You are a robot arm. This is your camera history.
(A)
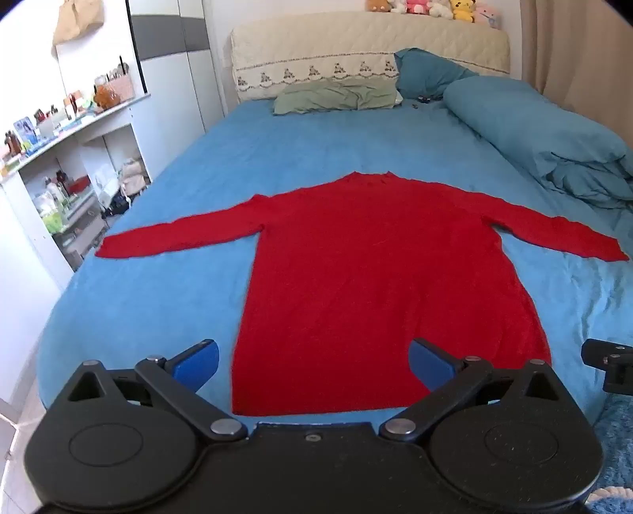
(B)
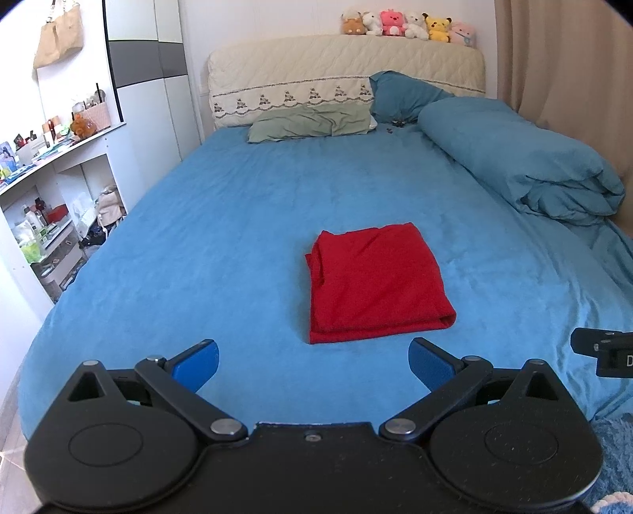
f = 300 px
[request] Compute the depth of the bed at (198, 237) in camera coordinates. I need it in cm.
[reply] 66.9 centimetres
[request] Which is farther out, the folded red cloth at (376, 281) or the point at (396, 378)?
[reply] The folded red cloth at (376, 281)
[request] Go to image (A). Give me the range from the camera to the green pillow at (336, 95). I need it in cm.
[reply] 125.4 centimetres
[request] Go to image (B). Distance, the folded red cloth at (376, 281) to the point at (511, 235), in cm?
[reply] 38.4 centimetres
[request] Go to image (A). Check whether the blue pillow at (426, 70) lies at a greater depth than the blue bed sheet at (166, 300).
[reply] Yes
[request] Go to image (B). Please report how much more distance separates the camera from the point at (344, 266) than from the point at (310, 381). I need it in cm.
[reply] 14.1 centimetres
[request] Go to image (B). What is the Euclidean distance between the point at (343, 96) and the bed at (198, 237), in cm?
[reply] 139.3 centimetres
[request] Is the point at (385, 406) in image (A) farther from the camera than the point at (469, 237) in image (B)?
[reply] No
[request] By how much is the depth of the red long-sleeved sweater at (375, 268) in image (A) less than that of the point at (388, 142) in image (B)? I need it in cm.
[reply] 74.8 centimetres
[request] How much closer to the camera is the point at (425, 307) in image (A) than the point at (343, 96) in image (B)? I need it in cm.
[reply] 116.9 centimetres
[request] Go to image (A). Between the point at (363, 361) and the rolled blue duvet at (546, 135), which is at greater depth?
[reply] The rolled blue duvet at (546, 135)
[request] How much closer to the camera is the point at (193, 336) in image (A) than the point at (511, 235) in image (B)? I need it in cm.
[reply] 19.0 centimetres
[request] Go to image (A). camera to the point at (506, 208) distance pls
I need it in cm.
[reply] 53.0 centimetres
